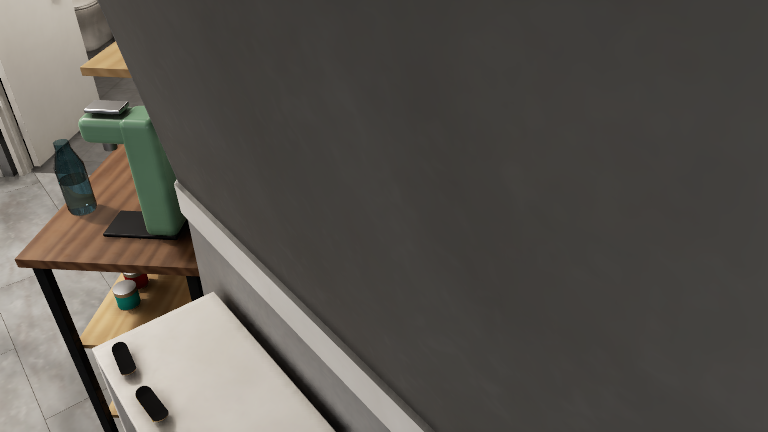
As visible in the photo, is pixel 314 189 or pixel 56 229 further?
pixel 56 229

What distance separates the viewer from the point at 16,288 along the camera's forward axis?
104.01 inches

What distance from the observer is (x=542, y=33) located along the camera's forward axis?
0.297m

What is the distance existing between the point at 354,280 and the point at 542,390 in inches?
11.64

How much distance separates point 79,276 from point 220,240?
1.965 m

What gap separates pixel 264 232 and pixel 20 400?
1848 millimetres

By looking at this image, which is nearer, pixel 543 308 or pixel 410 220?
pixel 543 308

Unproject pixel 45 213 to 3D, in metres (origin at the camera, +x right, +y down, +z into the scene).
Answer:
(-1.932, -0.014, 3.143)

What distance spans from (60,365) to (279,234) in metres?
1.934

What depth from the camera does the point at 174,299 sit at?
1.890 meters

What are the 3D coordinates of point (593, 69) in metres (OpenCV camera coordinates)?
(0.108, -0.076, 0.284)

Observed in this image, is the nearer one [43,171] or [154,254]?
[154,254]

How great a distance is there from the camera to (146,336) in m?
1.194

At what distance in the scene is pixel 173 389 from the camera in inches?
42.75

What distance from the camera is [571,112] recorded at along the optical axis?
1.013 feet

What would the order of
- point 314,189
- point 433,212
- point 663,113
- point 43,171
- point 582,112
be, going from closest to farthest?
point 663,113 < point 582,112 < point 433,212 < point 314,189 < point 43,171

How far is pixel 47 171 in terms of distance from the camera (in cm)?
351.0

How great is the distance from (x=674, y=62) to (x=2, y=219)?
11.909 feet

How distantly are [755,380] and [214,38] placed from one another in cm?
62.1

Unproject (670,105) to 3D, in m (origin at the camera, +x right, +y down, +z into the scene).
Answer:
(0.136, -0.053, 0.262)

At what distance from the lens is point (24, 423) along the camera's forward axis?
206.1cm

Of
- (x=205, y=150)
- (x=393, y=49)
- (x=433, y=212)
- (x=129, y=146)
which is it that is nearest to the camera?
(x=393, y=49)

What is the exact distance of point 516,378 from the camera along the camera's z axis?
514mm
